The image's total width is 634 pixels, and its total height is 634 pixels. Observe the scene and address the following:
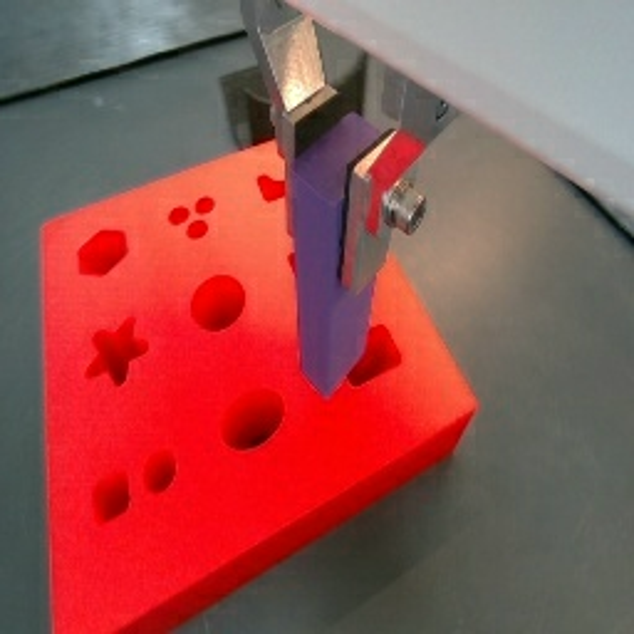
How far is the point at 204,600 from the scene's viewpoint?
8.15 inches

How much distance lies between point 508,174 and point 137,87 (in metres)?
0.430

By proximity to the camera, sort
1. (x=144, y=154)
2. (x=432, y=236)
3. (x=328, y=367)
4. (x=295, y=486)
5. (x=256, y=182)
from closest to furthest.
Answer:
(x=328, y=367), (x=295, y=486), (x=256, y=182), (x=432, y=236), (x=144, y=154)

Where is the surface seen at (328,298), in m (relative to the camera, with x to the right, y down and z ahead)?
(0.007, -0.006, 0.147)

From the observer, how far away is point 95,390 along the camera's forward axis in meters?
0.226

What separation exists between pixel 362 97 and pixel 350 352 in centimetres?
25.4

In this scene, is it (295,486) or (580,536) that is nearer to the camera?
(295,486)

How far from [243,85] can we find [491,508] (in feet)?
1.232

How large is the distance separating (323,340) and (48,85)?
0.482 meters

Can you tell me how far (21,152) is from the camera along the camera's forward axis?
16.14 inches

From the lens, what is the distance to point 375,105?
44.5 cm

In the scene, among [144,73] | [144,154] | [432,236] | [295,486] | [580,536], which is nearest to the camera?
[295,486]

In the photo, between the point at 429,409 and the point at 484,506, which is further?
the point at 484,506

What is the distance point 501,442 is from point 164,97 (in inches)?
17.43

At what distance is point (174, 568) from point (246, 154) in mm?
239

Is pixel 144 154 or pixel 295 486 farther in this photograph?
pixel 144 154

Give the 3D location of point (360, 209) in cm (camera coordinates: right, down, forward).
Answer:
(1.5, -2.4, 11.3)

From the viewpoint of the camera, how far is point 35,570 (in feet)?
0.747

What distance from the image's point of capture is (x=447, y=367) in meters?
0.233

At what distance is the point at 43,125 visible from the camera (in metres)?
0.433

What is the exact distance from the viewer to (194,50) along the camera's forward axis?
507mm

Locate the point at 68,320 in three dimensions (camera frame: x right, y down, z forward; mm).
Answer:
(-156, 0, 248)

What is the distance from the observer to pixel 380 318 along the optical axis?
249 millimetres
